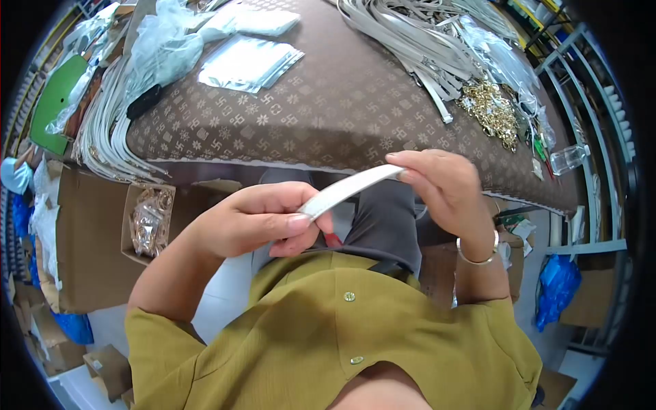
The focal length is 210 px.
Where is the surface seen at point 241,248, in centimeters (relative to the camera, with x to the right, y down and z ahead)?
(-6.0, 3.0, 15.2)

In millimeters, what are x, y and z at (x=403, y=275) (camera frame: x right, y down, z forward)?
(178, 141, 409)

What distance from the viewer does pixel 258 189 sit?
6.12 inches

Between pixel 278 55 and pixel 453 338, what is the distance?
1.778 feet

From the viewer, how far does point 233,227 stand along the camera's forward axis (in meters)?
0.143

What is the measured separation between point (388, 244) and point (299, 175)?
24.8cm

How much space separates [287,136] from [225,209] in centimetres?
21.9

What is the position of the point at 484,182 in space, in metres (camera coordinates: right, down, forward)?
(0.363, -0.058, 0.359)

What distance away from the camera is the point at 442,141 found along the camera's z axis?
0.331m

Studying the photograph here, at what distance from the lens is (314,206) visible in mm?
160

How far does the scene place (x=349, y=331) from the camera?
0.664 ft

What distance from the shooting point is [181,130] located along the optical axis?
32.0cm

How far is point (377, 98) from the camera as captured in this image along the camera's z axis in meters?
0.337

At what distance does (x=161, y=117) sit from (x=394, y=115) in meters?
0.472

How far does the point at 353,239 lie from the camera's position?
0.497m

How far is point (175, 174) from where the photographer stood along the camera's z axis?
5.036 ft

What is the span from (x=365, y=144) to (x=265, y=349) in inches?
12.69

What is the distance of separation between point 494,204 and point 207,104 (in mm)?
1143
